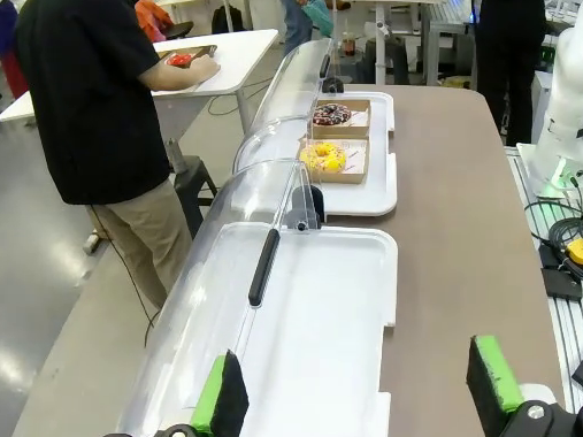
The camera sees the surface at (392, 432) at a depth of 17.7 inches.
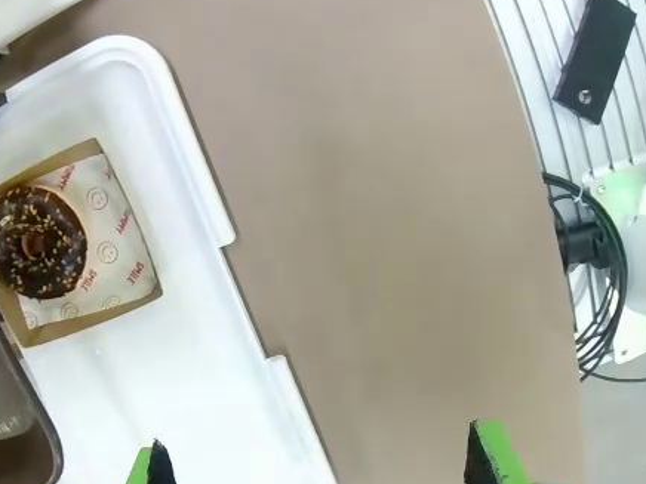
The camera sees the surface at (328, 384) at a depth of 17.6 inches.
